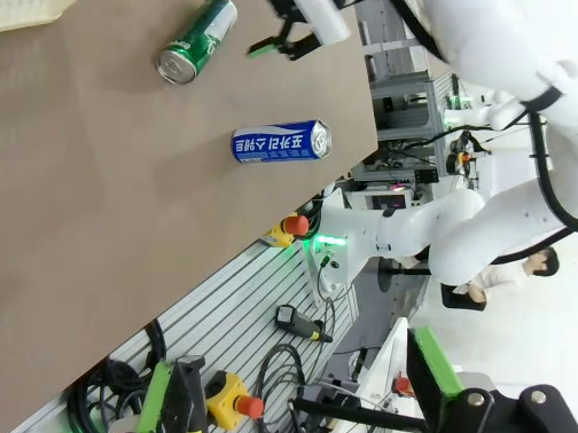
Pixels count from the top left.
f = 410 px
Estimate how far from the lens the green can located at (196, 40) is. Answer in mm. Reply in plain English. Approximately 427 millimetres.
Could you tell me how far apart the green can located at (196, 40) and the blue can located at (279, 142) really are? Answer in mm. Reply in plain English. Just about 173 millimetres.
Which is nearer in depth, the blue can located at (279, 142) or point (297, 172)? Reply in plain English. I'd say the blue can located at (279, 142).
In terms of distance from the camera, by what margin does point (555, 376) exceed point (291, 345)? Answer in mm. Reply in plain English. Looks like 1661 millimetres.
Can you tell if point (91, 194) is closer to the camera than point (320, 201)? Yes.
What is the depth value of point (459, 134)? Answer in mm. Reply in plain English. It's roughly 2419 millimetres from the lens.
